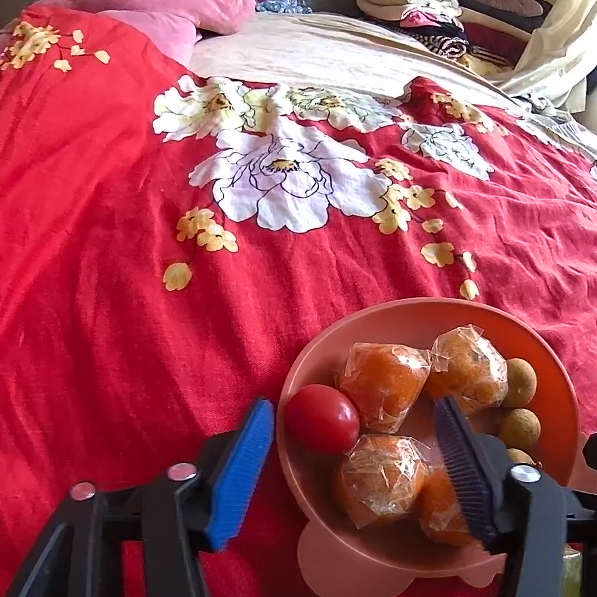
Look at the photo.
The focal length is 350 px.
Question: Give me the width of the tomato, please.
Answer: Roughly 3.1 cm.

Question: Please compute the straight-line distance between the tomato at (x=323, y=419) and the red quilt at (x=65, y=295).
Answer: Roughly 16.1 cm.

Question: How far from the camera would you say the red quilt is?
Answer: Roughly 15.2 cm.

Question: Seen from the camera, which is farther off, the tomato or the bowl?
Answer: The bowl.

